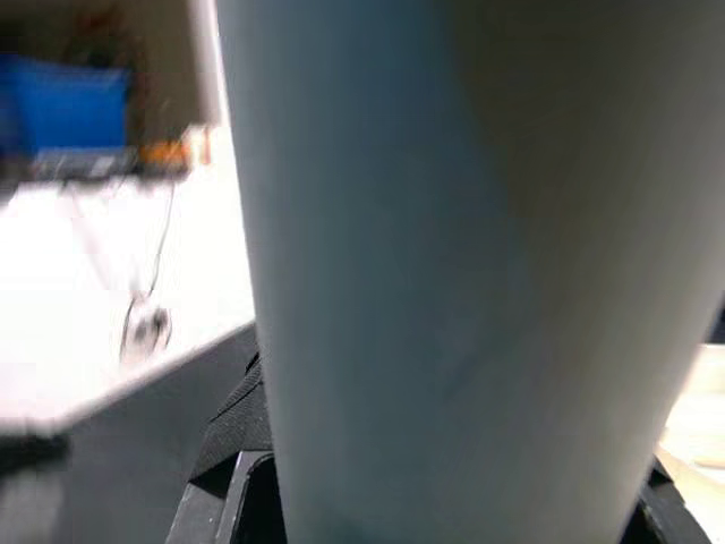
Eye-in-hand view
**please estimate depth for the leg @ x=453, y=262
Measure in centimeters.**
4.4 cm

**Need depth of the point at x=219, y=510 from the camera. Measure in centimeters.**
6.3 cm

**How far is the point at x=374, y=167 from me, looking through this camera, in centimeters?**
4.2 cm

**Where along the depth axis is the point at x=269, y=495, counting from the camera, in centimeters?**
6.7 cm

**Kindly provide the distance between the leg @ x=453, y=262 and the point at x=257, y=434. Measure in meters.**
0.043 m

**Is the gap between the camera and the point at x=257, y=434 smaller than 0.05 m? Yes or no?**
no

